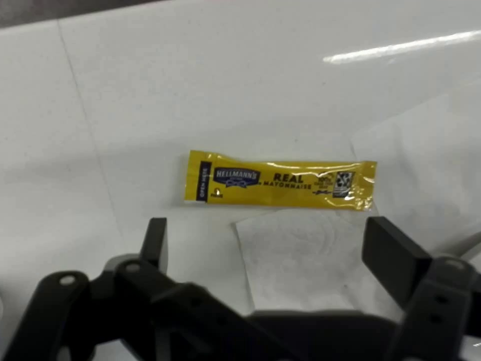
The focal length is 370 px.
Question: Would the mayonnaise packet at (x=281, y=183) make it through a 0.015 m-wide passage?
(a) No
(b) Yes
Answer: (a)

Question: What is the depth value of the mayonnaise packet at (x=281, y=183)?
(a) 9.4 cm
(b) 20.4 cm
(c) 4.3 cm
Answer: (b)

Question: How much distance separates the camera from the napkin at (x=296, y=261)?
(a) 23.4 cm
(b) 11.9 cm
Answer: (a)

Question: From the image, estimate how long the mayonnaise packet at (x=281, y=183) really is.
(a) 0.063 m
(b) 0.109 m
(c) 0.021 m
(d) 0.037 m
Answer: (b)

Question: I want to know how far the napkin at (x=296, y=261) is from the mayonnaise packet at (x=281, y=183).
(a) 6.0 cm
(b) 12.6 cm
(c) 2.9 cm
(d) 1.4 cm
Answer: (a)

